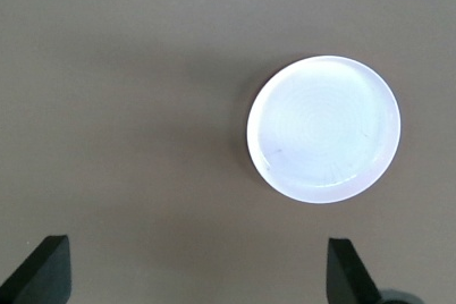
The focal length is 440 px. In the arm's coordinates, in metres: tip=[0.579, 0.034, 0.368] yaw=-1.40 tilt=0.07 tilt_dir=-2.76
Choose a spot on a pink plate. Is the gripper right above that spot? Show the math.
Pink plate: pixel (323, 129)
Going straight down, the gripper lands at: (215, 82)
Error right in the image ≈ 0.132 m
Error up in the image ≈ -0.059 m
Image right, in the arm's axes = (cos(yaw), sin(yaw)) = (cos(-1.40), sin(-1.40)) = (0.170, -0.985)
Image up, in the arm's axes = (-sin(yaw), cos(yaw)) = (0.985, 0.170)
Move = error right · image right + error up · image up = 0.132 · (0.170, -0.985) + (-0.059) · (0.985, 0.170) = (-0.036, -0.140) m
New position = tip + move = (0.579, 0.034) + (-0.036, -0.140) = (0.543, -0.106) m
Distance to move = √((-0.036)² + (-0.140)²) = 0.145 m
Lined up (within 0.02 m)? 0.145 ≥ 0.02, so no
